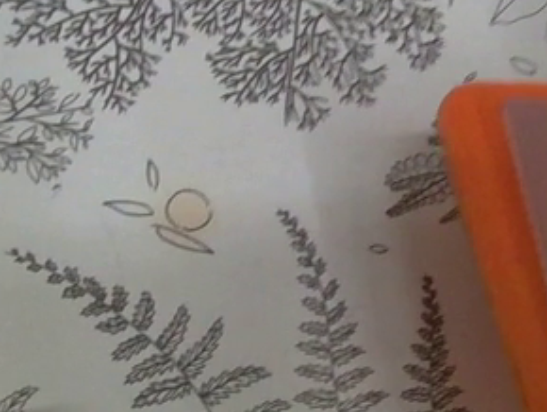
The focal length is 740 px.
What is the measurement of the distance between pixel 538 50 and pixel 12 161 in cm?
10.1

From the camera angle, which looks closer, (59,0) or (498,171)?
(498,171)

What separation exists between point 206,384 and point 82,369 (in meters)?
0.019

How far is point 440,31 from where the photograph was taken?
142 mm

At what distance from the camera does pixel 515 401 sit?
0.418ft

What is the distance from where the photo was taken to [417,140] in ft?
0.446

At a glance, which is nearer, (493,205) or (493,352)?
(493,205)

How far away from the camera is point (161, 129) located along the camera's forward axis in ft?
0.424

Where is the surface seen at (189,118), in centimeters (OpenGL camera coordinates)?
(-1.4, 1.5, -13.0)

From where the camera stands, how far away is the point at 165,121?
130mm

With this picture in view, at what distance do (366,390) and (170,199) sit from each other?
46mm

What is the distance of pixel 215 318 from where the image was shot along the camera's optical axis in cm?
12.3

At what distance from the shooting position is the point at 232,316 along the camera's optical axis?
4.88 inches

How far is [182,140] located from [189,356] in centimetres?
3.6

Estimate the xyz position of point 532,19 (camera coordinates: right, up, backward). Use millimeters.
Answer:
(53, 38, -146)

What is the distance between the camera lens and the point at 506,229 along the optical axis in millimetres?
105

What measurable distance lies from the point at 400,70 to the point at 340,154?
0.021 m

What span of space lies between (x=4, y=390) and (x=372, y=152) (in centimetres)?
7.2

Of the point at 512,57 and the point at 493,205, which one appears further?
the point at 512,57

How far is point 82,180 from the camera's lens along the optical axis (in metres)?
0.125

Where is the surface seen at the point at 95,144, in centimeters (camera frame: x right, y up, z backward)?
(-3.0, 1.0, -12.7)
